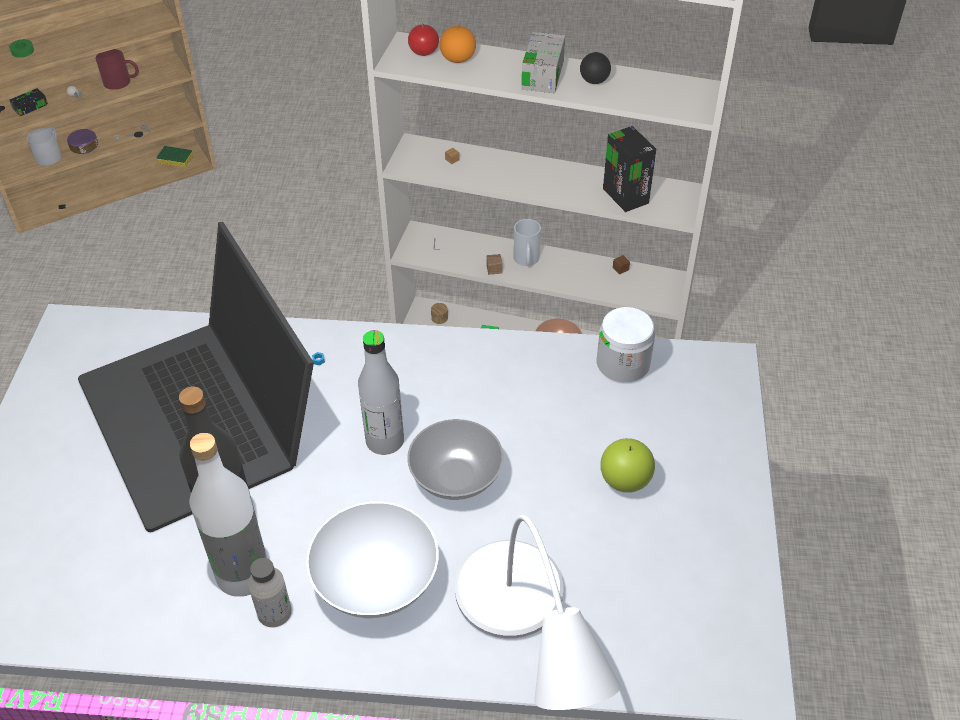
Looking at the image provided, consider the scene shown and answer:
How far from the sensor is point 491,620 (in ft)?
4.990

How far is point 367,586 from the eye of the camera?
1573mm

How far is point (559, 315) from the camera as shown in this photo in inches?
125.25

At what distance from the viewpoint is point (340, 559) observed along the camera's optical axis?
1.593 meters

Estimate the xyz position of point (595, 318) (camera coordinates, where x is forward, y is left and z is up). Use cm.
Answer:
(317.3, -32.5, 11.7)

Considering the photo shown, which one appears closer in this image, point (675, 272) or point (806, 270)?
point (675, 272)

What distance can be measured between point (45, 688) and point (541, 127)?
2.295 m

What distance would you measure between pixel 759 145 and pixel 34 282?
2298mm

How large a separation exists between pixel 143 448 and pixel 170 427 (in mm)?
53

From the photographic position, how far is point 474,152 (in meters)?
2.739

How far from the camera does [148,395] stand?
70.77 inches

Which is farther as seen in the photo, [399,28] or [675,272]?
[399,28]

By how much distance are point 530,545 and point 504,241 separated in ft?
4.802

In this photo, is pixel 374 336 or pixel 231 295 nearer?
pixel 374 336

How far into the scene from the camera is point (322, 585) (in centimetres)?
154.3

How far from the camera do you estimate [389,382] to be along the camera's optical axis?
1.625 metres

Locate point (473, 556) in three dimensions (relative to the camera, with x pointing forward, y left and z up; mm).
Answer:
(1588, 9, -277)
